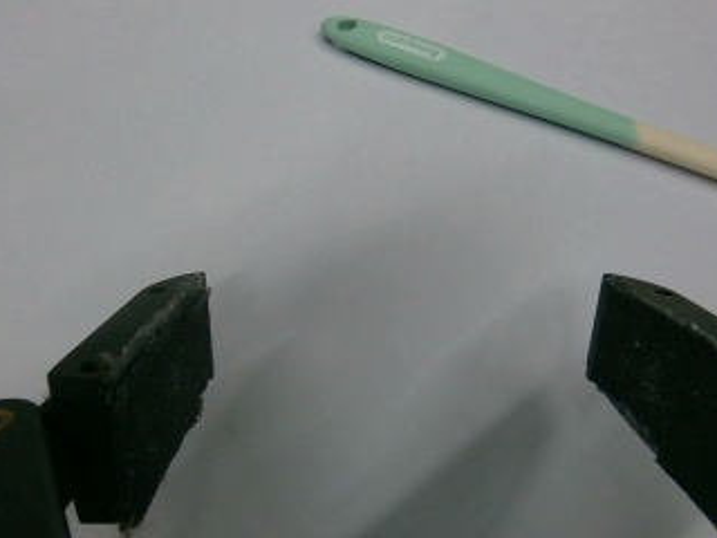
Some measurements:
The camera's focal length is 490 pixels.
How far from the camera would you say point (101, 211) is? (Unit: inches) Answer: 5.6 in, roughly.
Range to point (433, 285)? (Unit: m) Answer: Close to 0.130 m.
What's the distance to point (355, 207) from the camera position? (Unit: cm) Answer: Looks like 14.3 cm.
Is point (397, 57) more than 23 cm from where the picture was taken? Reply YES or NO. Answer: NO
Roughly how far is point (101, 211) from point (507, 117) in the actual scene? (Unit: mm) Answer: Around 130 mm.
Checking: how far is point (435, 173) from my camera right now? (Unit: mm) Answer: It's about 149 mm away.
